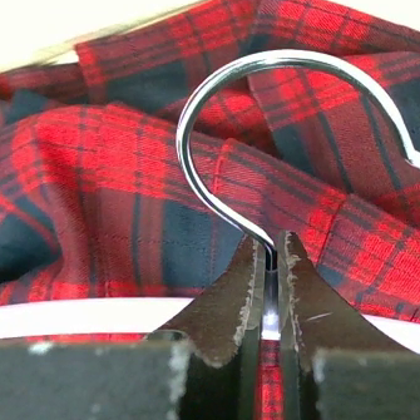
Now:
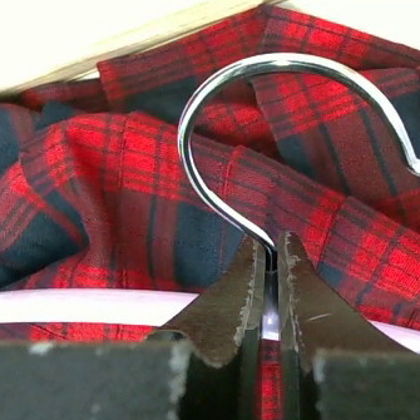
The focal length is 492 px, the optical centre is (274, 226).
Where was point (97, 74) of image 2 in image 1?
[75, 58]
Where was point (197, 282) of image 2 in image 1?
[188, 286]
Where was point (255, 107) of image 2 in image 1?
[247, 94]
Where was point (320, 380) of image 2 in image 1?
on the gripper
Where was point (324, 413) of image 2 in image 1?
on the gripper
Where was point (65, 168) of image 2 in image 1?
[40, 163]
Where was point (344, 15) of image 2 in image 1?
out of view
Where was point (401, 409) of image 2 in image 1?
on the gripper
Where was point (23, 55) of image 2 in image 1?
out of view
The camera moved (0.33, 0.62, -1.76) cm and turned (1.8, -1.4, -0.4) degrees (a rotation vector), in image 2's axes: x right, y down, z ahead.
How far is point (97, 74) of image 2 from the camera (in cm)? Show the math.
Match in image 1: (75, 58)
Lens distortion: small
Corrected for the turn = (75, 58) rotated by (-1.8, 1.4, 0.4) degrees = (92, 75)
Parallax in x = 92 − 97 = -5 px, too small to triangulate
Depth ≈ 28.4 cm
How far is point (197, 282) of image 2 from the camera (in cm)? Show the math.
Match in image 1: (188, 286)
Lens distortion: small
Corrected for the turn = (188, 286) rotated by (-1.8, 1.4, 0.4) degrees = (200, 301)
Parallax in y = 301 − 282 = 19 px
Pixels from centre = 301 − 226 = 75 px
Depth = (focal length × move down − pixels from centre × move ahead) / parallax = (492 × 0.62 − 75 × (-1.76)) / 19 = (305.04 − (-132)) / 19 = 437.04 / 19 = 23.0 cm
